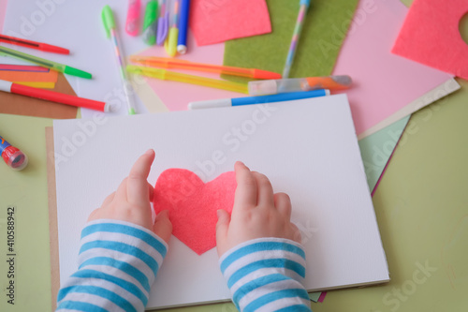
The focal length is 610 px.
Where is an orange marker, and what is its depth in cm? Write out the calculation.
Position in the image: (203, 66)
Edges: (130, 59), (280, 76)
Size in pixels = √((280 − 130)² + (76 − 59)²) = 151 px
Physical size ≈ 13.4 cm
Depth = focal length × physical size ÷ size in pixels = 610 × 13.4 ÷ 151 = 54.1 cm
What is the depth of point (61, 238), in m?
0.493
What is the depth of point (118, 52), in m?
0.542
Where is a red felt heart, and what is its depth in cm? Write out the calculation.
Position in the image: (194, 205)
Edges: (172, 169), (215, 245)
Size in pixels = √((215 − 172)² + (245 − 169)²) = 87 px
Physical size ≈ 7.1 cm
Depth = focal length × physical size ÷ size in pixels = 610 × 7.1 ÷ 87 = 49.8 cm
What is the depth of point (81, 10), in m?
0.559
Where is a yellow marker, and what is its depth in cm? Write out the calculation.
Position in the image: (187, 79)
Edges: (126, 67), (248, 89)
Size in pixels = √((248 − 126)² + (89 − 67)²) = 124 px
Physical size ≈ 11.0 cm
Depth = focal length × physical size ÷ size in pixels = 610 × 11.0 ÷ 124 = 54.1 cm
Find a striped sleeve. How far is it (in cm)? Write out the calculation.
Position in the image: (266, 275)
Edges: (219, 260), (306, 291)
Size in pixels = √((306 − 219)² + (291 − 260)²) = 92 px
Physical size ≈ 6.9 cm
Depth = focal length × physical size ÷ size in pixels = 610 × 6.9 ÷ 92 = 45.8 cm
